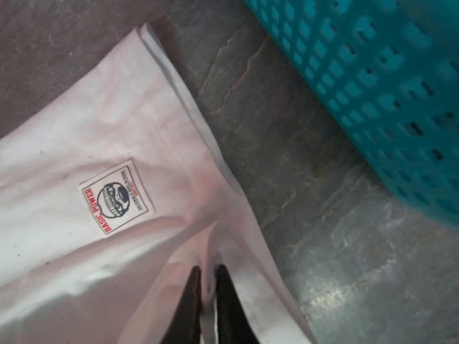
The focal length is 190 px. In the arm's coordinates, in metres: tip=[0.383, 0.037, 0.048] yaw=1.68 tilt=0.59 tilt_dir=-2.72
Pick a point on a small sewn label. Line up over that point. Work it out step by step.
Small sewn label: at (114, 195)
Spot straight below the gripper: (204, 278)
Gap right in the picture ≈ -0.064 m
Gap up in the picture ≈ 0.037 m
Picture right, in the arm's axes = (cos(yaw), sin(yaw)) = (cos(1.68), sin(1.68)) = (-0.109, 0.994)
Picture up, in the arm's axes = (-sin(yaw), cos(yaw)) = (-0.994, -0.109)
Move = gap right × picture right + gap up × picture up = -0.064 × (-0.109, 0.994) + 0.037 × (-0.994, -0.109) = (-0.030, -0.068) m
New position = tip + move = (0.383, 0.037) + (-0.030, -0.068) = (0.353, -0.031) m
Distance to move = √((-0.030)² + (-0.068)²) = 0.074 m
Lined up before moving (within 0.02 m)? 0.074 ≥ 0.02, so no
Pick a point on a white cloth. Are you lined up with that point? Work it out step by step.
White cloth: at (34, 280)
Spot straight below the gripper: (204, 278)
Gap right in the picture ≈ -0.124 m
Gap up in the picture ≈ -0.019 m
Picture right, in the arm's axes = (cos(yaw), sin(yaw)) = (cos(1.68), sin(1.68)) = (-0.109, 0.994)
Picture up, in the arm's axes = (-sin(yaw), cos(yaw)) = (-0.994, -0.109)
Move = gap right × picture right + gap up × picture up = -0.124 × (-0.109, 0.994) + (-0.019) × (-0.994, -0.109) = (0.032, -0.121) m
New position = tip + move = (0.383, 0.037) + (0.032, -0.121) = (0.415, -0.084) m
Distance to move = √(0.032² + (-0.121)²) = 0.125 m
Lined up (within 0.02 m)? 0.125 ≥ 0.02, so no
